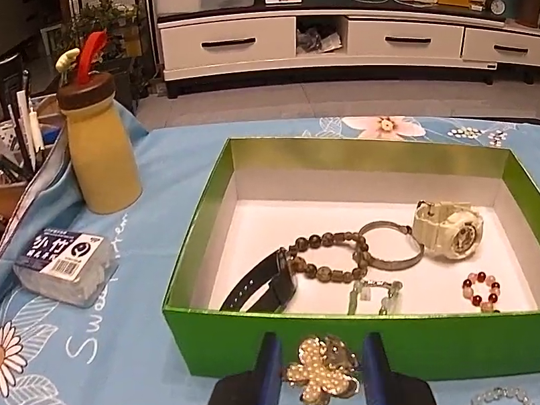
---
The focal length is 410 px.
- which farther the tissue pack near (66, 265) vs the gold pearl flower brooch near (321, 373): The tissue pack
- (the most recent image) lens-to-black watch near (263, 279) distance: 30.4 centimetres
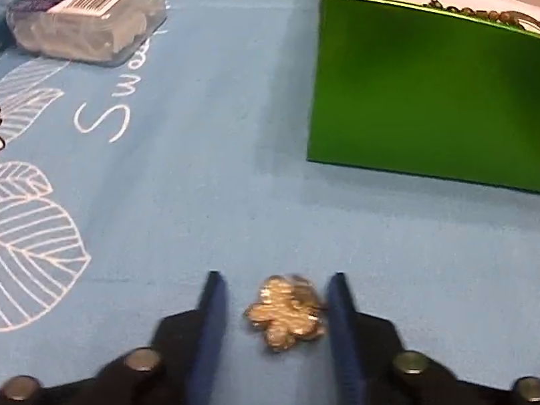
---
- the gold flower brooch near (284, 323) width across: 2.2 centimetres
